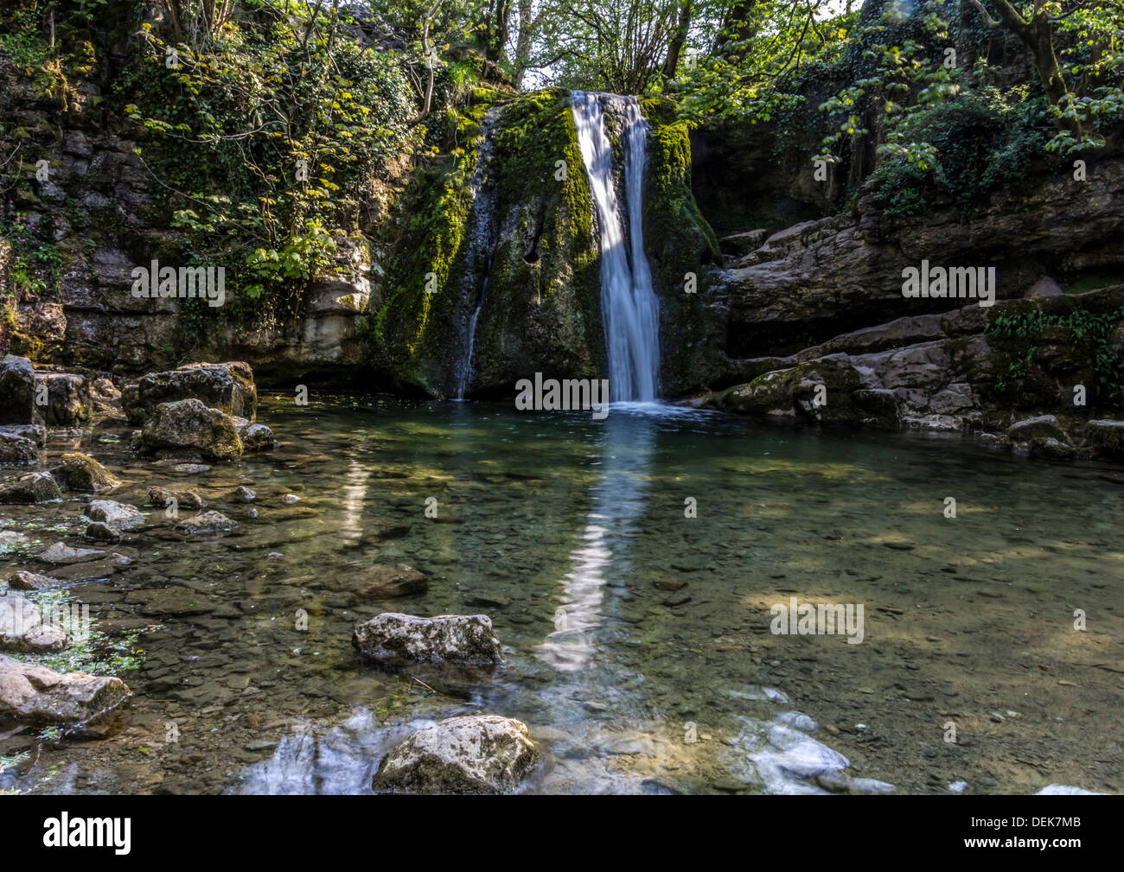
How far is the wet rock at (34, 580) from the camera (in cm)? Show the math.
Endpoints: (9, 577), (65, 587)
True size ≈ 29.5 cm
Size in pixels = √((65 − 9)² + (587 − 577)²) = 57 px
Focal length ≈ 610 px
Depth = focal length × true size / size in pixels = 610 × 29.5 / 57 = 315.7 cm
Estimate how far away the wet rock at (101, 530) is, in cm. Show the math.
Endpoints: (85, 529), (122, 535)
True size ≈ 24.3 cm
Size in pixels = √((122 − 85)² + (535 − 529)²) = 37 px
Depth = focal length × true size / size in pixels = 610 × 24.3 / 37 = 400.6 cm
